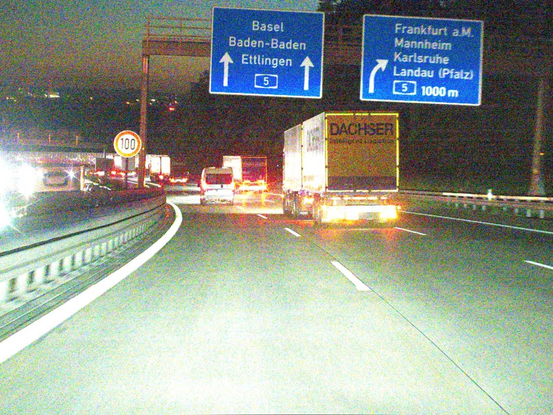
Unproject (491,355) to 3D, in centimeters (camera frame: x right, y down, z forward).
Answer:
(191, 131, 1051)

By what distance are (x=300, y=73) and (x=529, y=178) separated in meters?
17.2

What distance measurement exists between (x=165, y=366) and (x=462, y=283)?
346 inches

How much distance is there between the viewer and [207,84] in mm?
54742

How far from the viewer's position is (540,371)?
974 centimetres

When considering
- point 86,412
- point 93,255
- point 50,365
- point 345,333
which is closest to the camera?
point 86,412

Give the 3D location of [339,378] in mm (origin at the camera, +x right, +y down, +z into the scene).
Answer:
(509, 1362, 9480)

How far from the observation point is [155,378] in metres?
9.50

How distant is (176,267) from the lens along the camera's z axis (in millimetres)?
21806

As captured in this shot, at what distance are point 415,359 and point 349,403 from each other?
2.09m

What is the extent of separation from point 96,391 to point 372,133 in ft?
101

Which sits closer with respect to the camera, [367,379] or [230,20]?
[367,379]

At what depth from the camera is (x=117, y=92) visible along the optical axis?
3295 cm

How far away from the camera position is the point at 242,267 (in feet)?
71.8

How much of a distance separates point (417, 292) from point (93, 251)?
292 inches

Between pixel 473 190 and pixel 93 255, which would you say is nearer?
pixel 93 255

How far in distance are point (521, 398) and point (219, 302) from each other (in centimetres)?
742

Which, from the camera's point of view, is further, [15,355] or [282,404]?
[15,355]

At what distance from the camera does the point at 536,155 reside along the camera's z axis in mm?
65807

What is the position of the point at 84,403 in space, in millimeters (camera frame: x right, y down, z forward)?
(-1351, 1370, 8366)

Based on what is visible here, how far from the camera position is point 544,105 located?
226 feet

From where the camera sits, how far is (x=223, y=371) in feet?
31.9

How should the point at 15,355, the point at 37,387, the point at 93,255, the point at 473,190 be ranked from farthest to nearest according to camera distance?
the point at 473,190 → the point at 93,255 → the point at 15,355 → the point at 37,387
